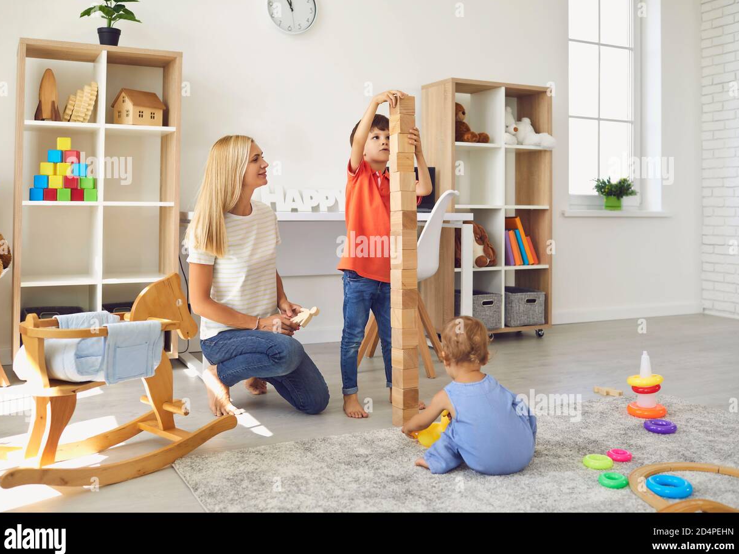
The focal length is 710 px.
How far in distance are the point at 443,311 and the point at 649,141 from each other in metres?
2.32

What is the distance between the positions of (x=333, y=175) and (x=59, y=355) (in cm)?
236

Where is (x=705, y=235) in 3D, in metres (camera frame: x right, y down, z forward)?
(2.44, -0.30, 5.19)

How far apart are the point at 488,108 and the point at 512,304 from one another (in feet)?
3.74

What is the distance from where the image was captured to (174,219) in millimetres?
3165

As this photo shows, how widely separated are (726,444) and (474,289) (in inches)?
88.0

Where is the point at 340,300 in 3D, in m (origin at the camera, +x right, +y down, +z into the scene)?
(-0.16, 0.13, 3.98)

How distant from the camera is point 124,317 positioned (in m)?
2.01

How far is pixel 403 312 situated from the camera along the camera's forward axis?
220 centimetres

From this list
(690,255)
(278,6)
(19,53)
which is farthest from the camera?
(690,255)

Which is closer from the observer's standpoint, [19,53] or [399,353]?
[399,353]

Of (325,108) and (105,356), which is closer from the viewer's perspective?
(105,356)

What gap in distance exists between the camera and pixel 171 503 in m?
1.64

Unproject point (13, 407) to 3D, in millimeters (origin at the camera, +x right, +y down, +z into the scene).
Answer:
(-1236, 453, 2479)

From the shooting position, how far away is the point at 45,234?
330 cm

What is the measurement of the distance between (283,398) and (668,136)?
3.70m

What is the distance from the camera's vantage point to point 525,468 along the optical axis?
1.84 m

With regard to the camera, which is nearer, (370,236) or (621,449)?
(621,449)

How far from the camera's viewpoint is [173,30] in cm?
349

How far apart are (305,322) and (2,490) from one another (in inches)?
37.8

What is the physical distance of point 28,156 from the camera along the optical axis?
3221mm

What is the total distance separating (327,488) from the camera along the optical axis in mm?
1707

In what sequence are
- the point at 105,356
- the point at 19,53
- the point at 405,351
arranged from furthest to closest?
1. the point at 19,53
2. the point at 405,351
3. the point at 105,356
